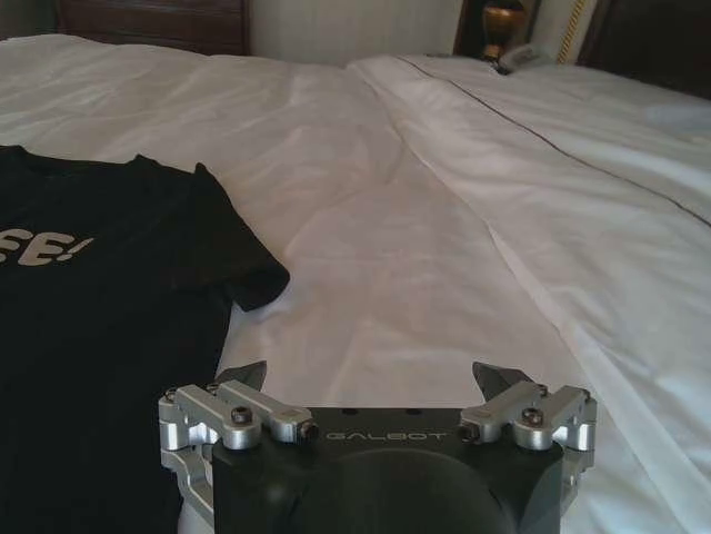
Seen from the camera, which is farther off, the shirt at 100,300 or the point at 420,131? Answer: The point at 420,131
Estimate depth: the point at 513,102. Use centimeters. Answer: 84.7 centimeters
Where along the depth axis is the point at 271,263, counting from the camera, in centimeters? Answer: 44.5 centimeters
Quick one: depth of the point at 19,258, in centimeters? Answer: 42.8 centimeters
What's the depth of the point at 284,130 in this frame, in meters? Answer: 0.826 meters
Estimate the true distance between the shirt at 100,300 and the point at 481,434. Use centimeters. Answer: 36.9 centimeters
